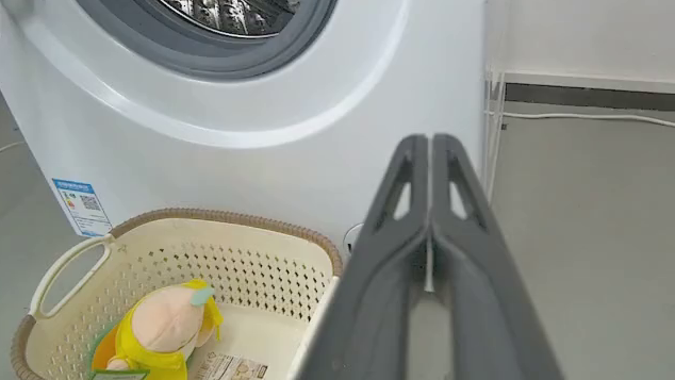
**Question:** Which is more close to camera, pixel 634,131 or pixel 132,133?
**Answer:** pixel 132,133

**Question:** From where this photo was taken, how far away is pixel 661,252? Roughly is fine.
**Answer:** 71 centimeters

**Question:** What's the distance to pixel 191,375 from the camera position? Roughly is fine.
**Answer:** 68 centimeters

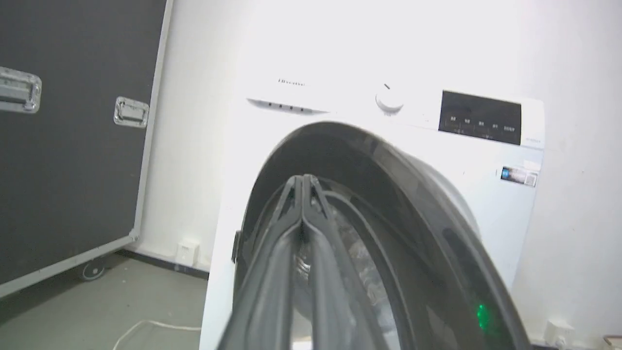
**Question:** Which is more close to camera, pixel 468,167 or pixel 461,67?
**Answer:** pixel 468,167

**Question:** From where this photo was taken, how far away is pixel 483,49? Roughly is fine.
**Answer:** 85 centimeters

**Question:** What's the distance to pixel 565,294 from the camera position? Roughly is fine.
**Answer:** 92 centimeters

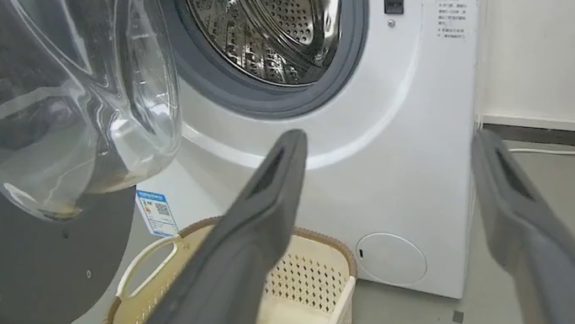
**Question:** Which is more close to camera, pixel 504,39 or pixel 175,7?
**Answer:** pixel 175,7

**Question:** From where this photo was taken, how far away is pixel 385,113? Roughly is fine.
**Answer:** 52 centimeters

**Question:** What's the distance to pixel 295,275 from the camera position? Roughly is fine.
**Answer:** 69 centimeters

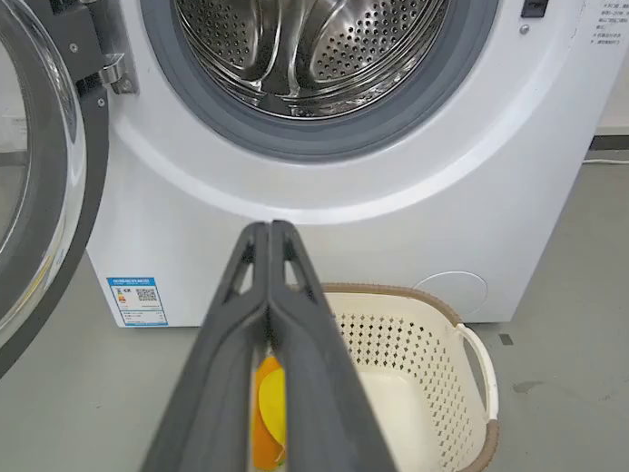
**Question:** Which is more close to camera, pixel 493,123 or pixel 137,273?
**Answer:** pixel 493,123

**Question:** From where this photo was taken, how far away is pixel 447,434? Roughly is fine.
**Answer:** 55 centimeters

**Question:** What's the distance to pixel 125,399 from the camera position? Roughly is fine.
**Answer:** 63 centimeters

